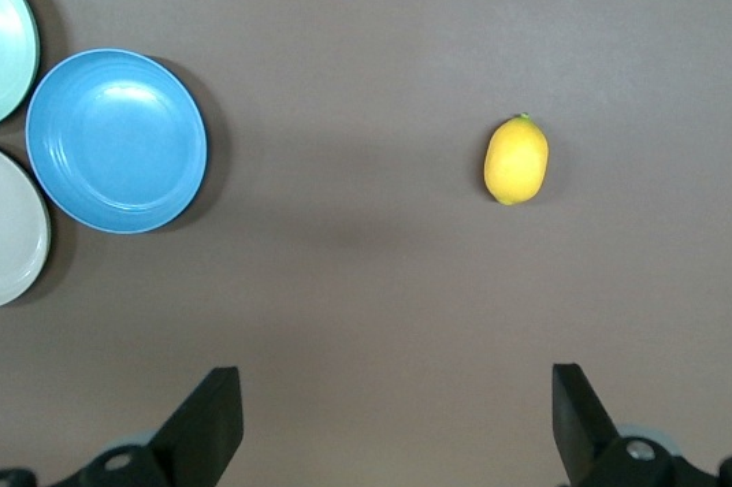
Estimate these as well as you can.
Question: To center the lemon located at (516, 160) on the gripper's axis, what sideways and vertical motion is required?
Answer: 96 mm right and 37 mm up.

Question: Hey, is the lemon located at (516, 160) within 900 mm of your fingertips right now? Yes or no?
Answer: Yes.

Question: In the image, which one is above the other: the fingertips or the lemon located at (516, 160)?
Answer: The lemon located at (516, 160).

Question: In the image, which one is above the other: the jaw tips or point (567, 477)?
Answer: The jaw tips.

